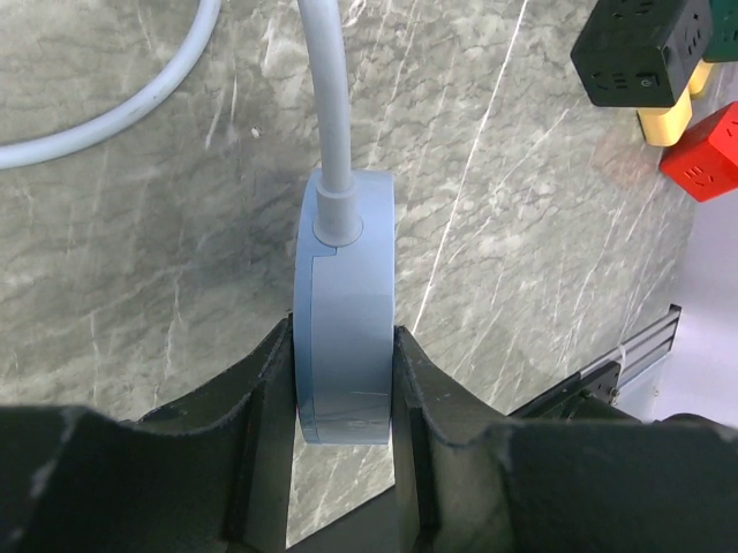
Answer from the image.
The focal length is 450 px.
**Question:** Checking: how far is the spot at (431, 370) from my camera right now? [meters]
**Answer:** 0.101 m, roughly.

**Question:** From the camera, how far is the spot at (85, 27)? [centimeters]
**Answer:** Depth: 15.0 cm.

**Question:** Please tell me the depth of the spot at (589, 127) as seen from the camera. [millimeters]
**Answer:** Somewhere near 357 mm.

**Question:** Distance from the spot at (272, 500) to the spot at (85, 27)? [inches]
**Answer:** Approximately 6.3 in.

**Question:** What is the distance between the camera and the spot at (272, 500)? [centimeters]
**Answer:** It's 10.3 cm away.

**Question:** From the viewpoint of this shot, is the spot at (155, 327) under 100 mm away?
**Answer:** no

